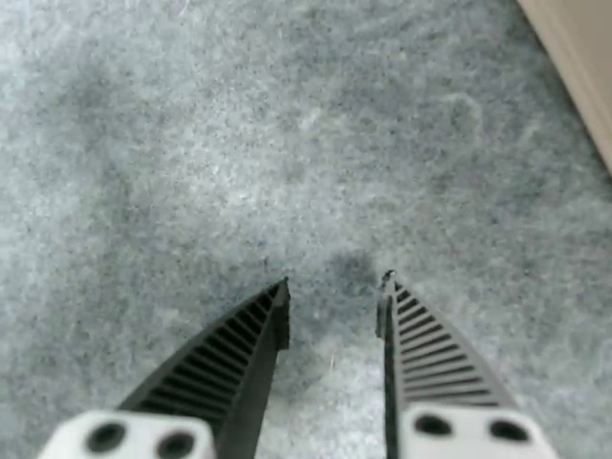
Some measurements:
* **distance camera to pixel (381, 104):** 5.2 inches
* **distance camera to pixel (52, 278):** 6.0 inches
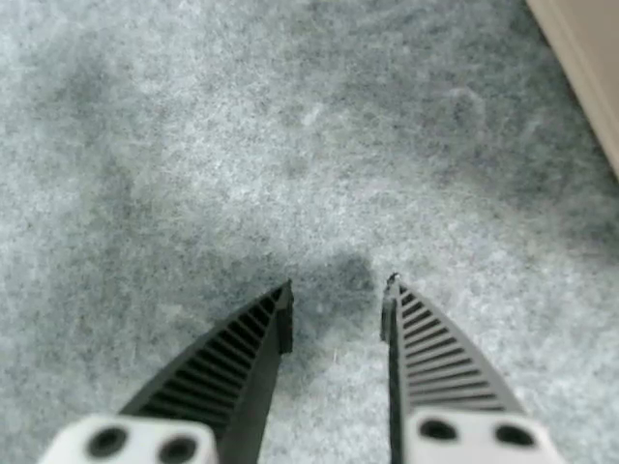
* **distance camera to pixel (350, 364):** 5.2 inches
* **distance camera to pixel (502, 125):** 5.0 inches
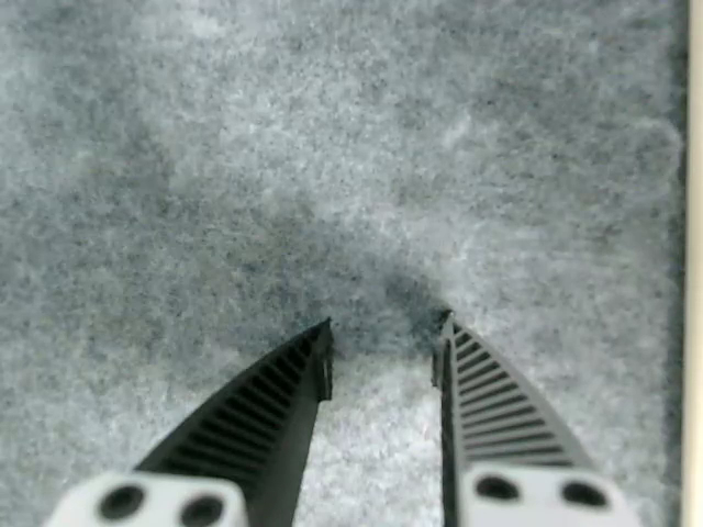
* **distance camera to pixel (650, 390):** 4.6 inches
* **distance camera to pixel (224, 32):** 4.5 inches
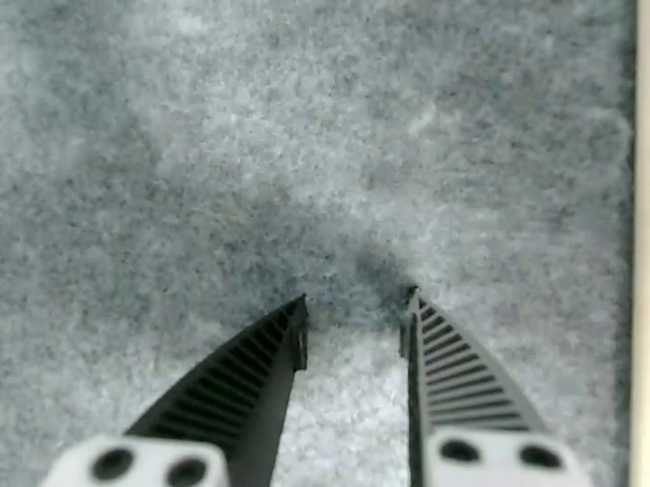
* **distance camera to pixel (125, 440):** 2.9 inches
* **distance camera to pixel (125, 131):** 4.7 inches
